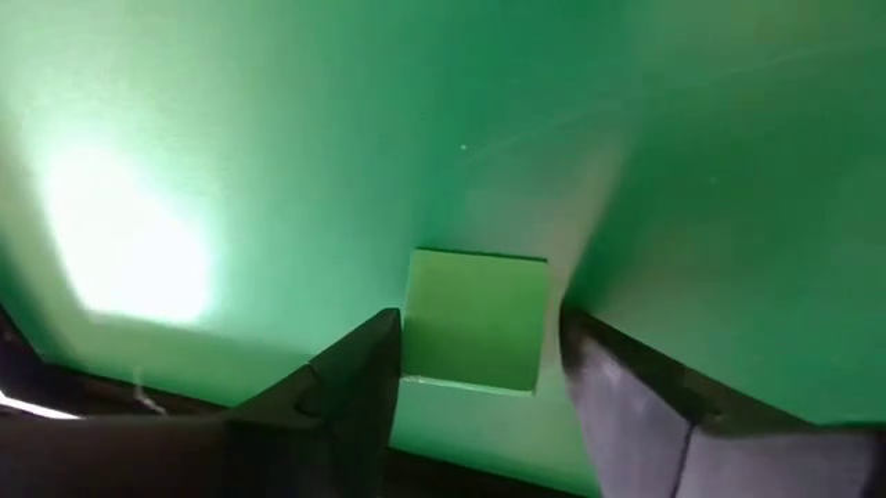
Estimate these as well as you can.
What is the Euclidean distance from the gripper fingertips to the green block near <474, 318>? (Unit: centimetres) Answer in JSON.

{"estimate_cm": 1.7}

